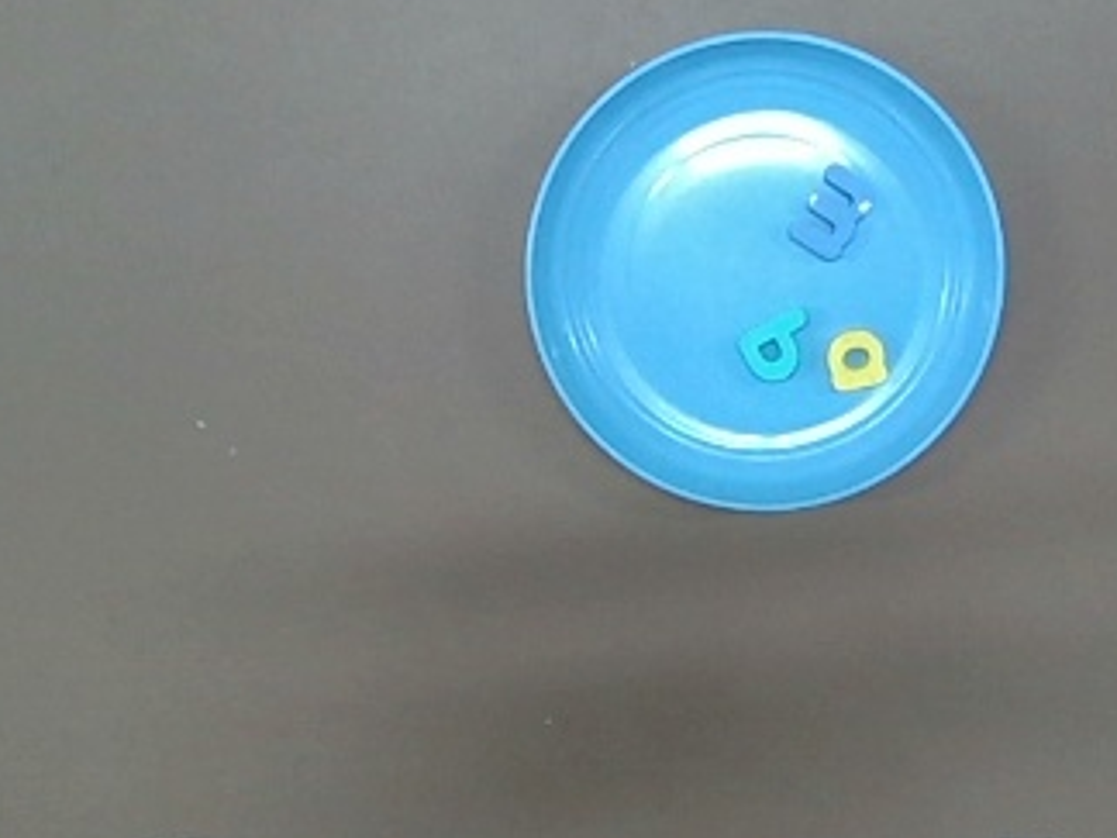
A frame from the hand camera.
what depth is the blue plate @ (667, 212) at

0.565 m

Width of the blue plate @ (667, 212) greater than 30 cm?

no

